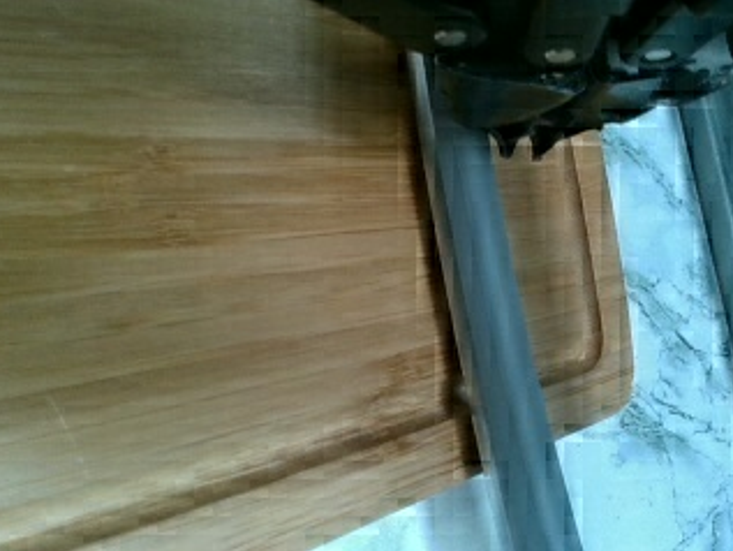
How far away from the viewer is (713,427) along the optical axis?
27.8 cm

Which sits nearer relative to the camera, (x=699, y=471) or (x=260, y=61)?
(x=260, y=61)

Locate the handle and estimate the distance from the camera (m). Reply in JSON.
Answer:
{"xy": [489, 334], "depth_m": 0.162}

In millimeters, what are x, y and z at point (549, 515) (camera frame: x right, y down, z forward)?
(40, 53, 156)

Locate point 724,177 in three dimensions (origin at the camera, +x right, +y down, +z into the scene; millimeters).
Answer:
(154, -42, 300)

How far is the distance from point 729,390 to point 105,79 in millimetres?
266

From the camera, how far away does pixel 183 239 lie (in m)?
0.140

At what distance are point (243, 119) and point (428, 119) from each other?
46 millimetres

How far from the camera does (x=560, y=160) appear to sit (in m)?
0.216

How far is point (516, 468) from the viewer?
6.21 inches

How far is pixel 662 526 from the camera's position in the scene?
0.244 m

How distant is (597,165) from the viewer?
0.747 ft

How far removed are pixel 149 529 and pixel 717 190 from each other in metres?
0.271

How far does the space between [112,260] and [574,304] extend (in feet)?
0.431

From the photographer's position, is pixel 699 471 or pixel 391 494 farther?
pixel 699 471

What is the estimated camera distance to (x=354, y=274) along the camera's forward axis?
0.532 feet

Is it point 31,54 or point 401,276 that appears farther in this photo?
point 401,276

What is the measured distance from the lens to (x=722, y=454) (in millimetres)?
277
